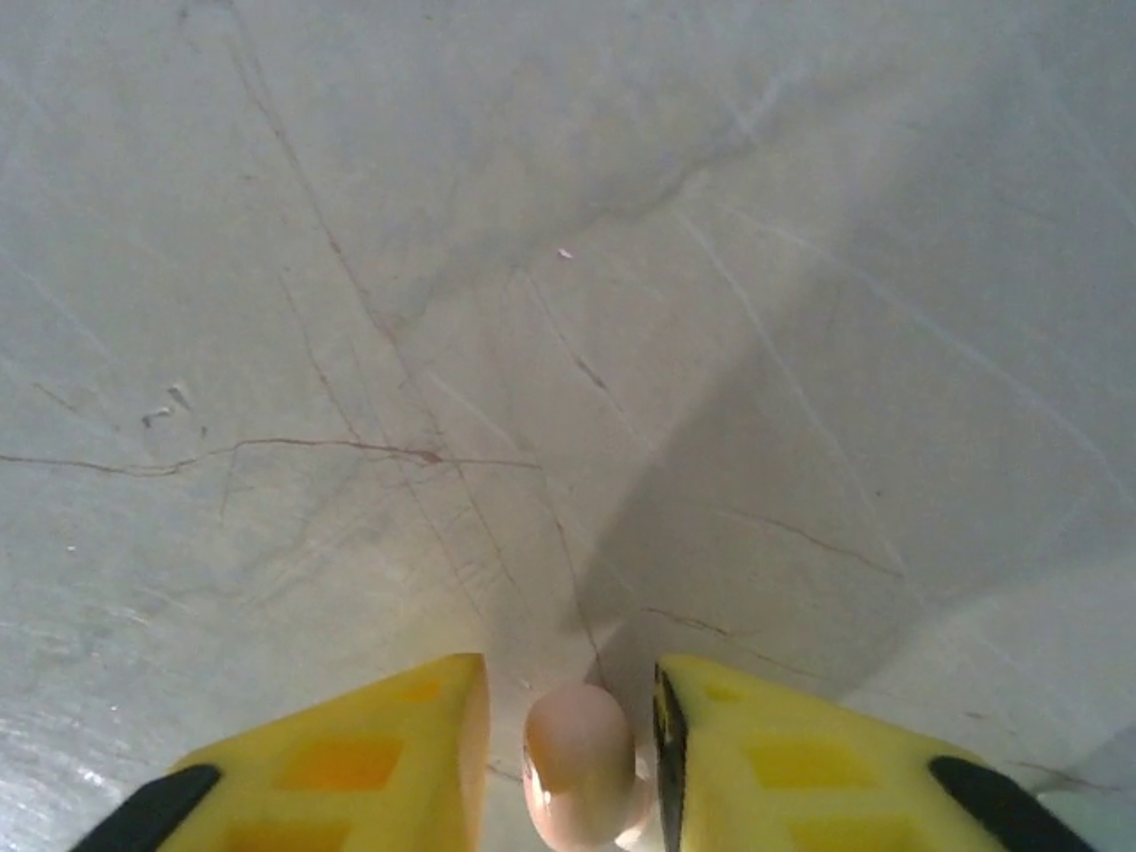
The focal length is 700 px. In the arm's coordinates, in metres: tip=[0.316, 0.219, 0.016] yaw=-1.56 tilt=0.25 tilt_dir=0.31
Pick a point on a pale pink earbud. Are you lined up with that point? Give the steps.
Pale pink earbud: pixel (579, 767)
Going straight down, the gripper lands at: (570, 691)
Offset right in the picture ~ 0.001 m
Offset up in the picture ~ -0.007 m
Picture right, in the arm's axes = (cos(yaw), sin(yaw)) = (cos(-1.56), sin(-1.56)) = (0.011, -1.000)
Picture up, in the arm's axes = (-sin(yaw), cos(yaw)) = (1.000, 0.011)
Move = offset right * picture right + offset up * picture up = 0.001 * (0.011, -1.000) + (-0.007) * (1.000, 0.011) = (-0.007, -0.001) m
Target = tip + move = (0.316, 0.219) + (-0.007, -0.001) = (0.309, 0.218) m
Length of the move = sqrt((-0.007)**2 + (-0.001)**2) = 0.007 m
Lined up (within 0.02 m)? 0.007 < 0.02, so yes
